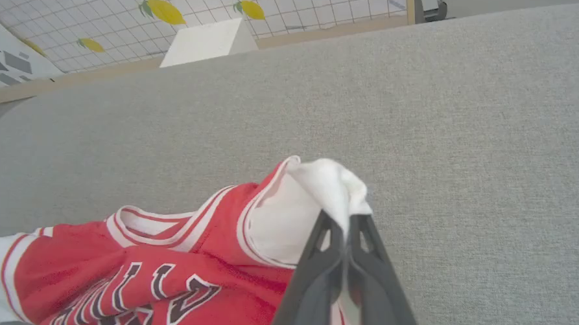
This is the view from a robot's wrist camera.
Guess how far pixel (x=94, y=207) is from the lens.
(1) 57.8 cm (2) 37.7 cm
(2) 37.7 cm
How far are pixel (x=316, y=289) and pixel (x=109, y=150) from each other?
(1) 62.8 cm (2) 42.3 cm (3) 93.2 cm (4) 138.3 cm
(2) 42.3 cm
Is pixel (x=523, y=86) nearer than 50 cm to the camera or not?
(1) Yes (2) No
(1) Yes
